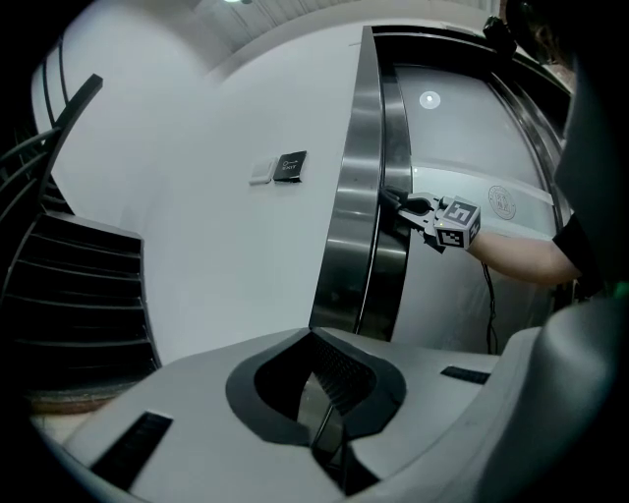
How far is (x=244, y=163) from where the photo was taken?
1.587 ft

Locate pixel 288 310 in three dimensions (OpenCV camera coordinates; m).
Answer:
(-0.058, 0.145, 0.311)

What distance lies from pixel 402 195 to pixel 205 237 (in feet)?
2.106

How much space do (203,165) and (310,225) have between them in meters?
0.733

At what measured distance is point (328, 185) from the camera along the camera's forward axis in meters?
0.337

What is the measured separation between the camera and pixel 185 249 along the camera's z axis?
539 millimetres

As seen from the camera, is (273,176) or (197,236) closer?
(273,176)

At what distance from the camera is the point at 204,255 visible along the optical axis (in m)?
0.467

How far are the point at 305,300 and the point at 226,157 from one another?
0.669m

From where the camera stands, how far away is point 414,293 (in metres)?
0.333

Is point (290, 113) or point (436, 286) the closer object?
point (436, 286)

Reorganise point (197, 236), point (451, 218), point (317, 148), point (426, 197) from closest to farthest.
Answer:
point (451, 218), point (426, 197), point (317, 148), point (197, 236)

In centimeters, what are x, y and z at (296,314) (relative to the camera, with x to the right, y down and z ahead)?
(-4.0, 15.0, 30.3)

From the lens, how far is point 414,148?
0.420 m

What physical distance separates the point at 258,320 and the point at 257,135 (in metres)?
0.660

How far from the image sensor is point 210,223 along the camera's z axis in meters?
0.487

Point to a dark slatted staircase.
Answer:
(79,286)

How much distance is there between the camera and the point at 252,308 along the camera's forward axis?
34.6 cm
